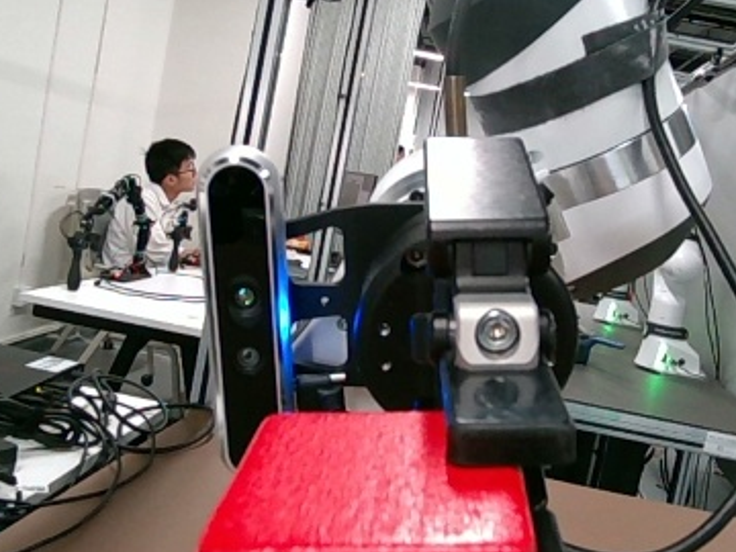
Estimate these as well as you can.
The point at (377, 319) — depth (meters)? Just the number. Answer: 0.229
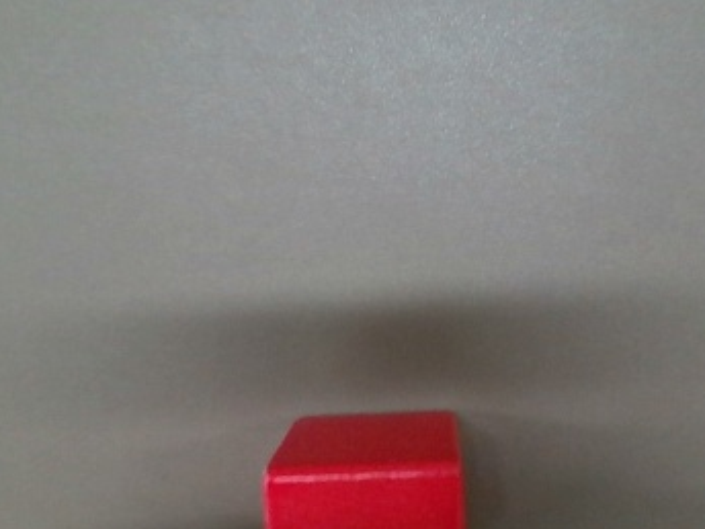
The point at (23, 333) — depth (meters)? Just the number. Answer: 0.238
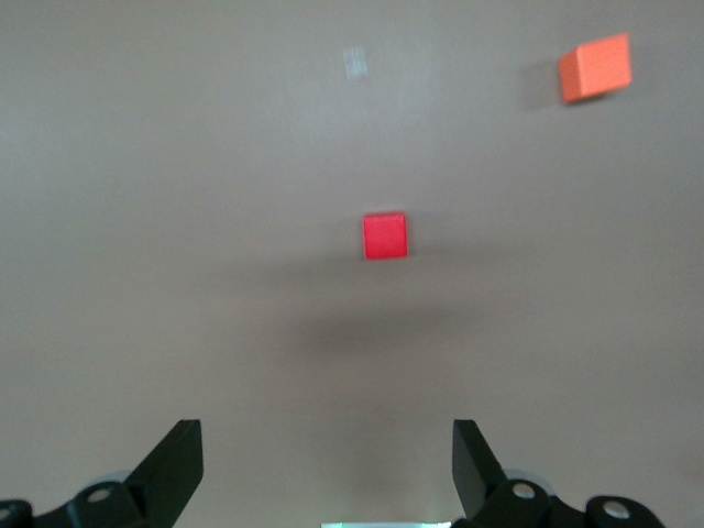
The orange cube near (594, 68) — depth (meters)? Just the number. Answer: 0.435
